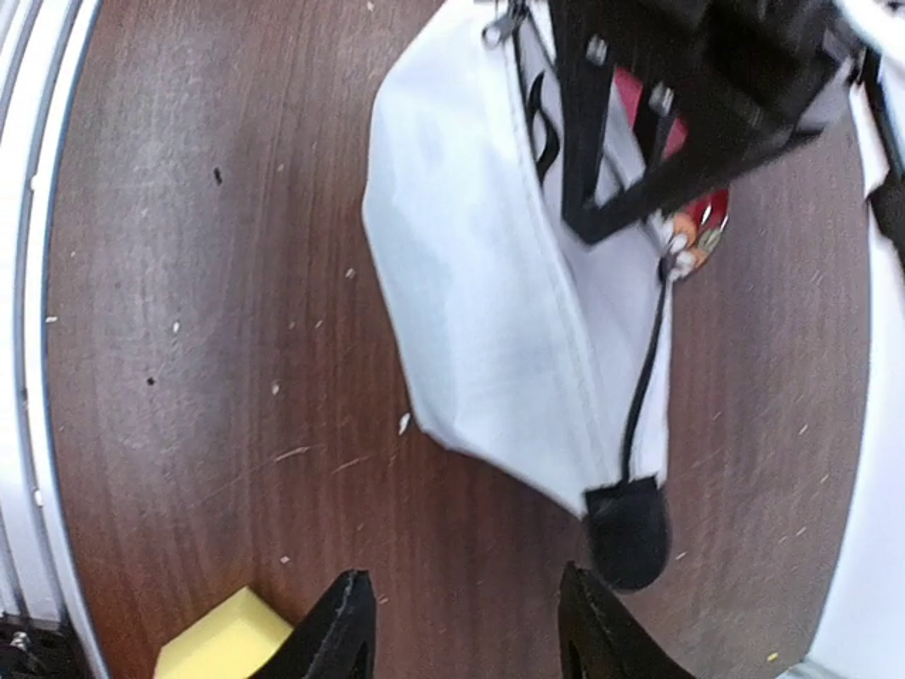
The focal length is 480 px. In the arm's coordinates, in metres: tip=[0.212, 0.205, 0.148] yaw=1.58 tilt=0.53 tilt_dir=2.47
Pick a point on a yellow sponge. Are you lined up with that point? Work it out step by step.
Yellow sponge: at (234, 640)
Where the gripper would land: (365, 448)
Offset right in the picture ≈ -0.075 m
Offset up in the picture ≈ -0.085 m
Picture right, in the arm's axes = (cos(yaw), sin(yaw)) = (cos(1.58), sin(1.58)) = (-0.009, 1.000)
Picture up, in the arm's axes = (-sin(yaw), cos(yaw)) = (-1.000, -0.009)
Move = offset right × picture right + offset up × picture up = -0.075 × (-0.009, 1.000) + (-0.085) × (-1.000, -0.009) = (0.086, -0.074) m
Target = tip + move = (0.212, 0.205) + (0.086, -0.074) = (0.298, 0.131) m
Distance to move = √(0.086² + (-0.074)²) = 0.113 m
Lined up (within 0.02 m)? 0.113 ≥ 0.02, so no
